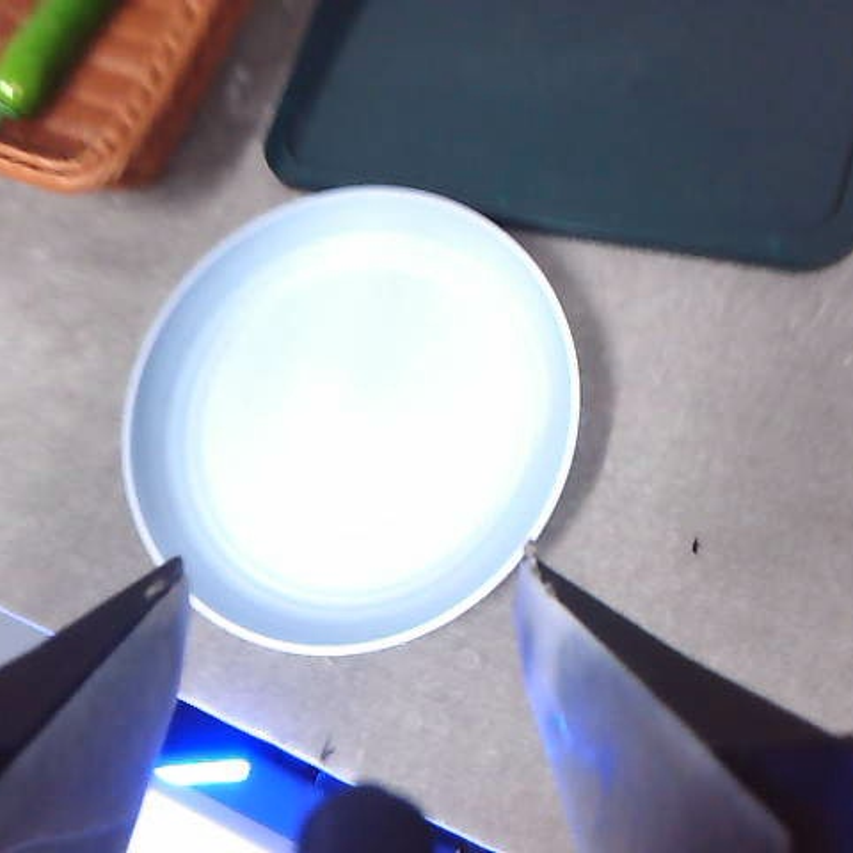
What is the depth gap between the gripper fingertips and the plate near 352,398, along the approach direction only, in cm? 23.3 cm or so.
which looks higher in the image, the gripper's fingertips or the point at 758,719 The gripper's fingertips are higher in the image.
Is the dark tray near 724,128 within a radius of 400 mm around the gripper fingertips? Yes.
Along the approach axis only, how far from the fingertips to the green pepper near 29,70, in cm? That'd be 37.4 cm.
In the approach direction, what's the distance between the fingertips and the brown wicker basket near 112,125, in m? About 0.280 m along the axis.
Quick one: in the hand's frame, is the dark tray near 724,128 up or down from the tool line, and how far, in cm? Move 6.6 cm up.
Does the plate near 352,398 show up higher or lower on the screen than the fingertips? In the photo, the plate near 352,398 appears higher than the fingertips.
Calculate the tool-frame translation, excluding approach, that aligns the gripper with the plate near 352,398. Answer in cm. It's 0.1 cm left and 4.7 cm down in the gripper's frame.
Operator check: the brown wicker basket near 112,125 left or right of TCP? That's left.
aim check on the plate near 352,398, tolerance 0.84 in No.
